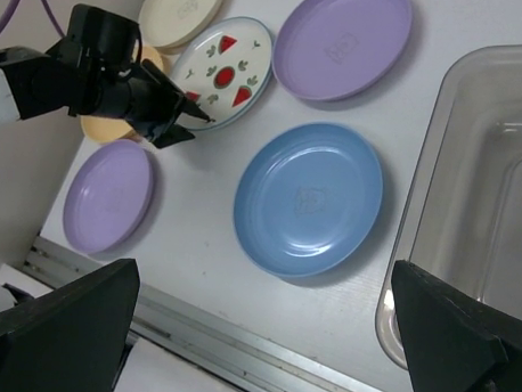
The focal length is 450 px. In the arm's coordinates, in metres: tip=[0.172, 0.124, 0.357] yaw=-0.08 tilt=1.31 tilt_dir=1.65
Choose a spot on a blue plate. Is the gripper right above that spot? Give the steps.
Blue plate: pixel (311, 187)
Going straight down, the gripper lands at: (453, 354)
Offset right in the image ≈ -0.142 m
Offset up in the image ≈ 0.204 m
Image right, in the arm's axes = (cos(yaw), sin(yaw)) = (cos(-0.08), sin(-0.08)) = (0.997, -0.080)
Image up, in the arm's axes = (-sin(yaw), cos(yaw)) = (0.080, 0.997)
Move = offset right * image right + offset up * image up = -0.142 * (0.997, -0.080) + 0.204 * (0.080, 0.997) = (-0.125, 0.215) m
New position = tip + move = (0.172, 0.124) + (-0.125, 0.215) = (0.047, 0.339) m
Distance to move = sqrt((-0.125)^2 + 0.215^2) = 0.249 m
Lined up (within 0.02 m)? 0.249 >= 0.02, so no
